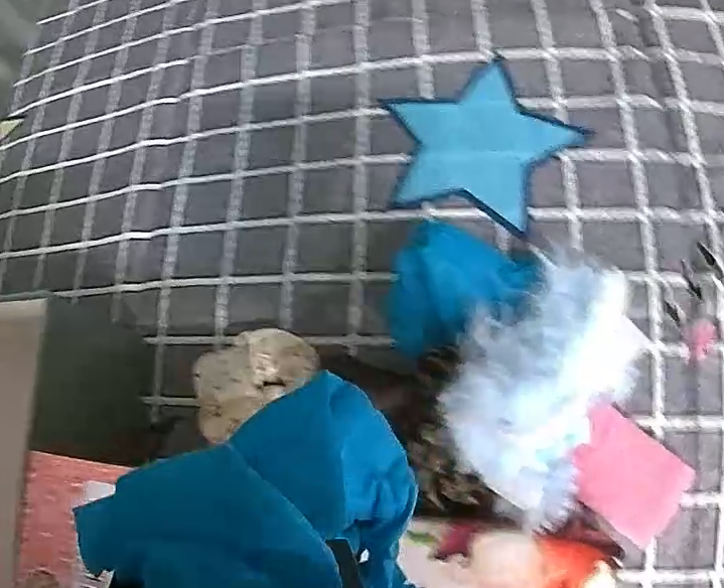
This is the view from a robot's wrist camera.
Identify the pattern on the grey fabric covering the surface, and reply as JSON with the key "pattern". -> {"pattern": "white grid lines"}
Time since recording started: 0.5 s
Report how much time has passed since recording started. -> 0.5 s
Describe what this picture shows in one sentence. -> A blue star with a dark outline lies on a grey and white checked fabric, beside crumpled blue material, a fluffy pale blue item, a pink square and a beige, rock-like object.
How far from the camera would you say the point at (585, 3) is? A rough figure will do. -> I'd say 38 cm.
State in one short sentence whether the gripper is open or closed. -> It's not possible to tell, as the gripper's jaws can't be made out clearly.
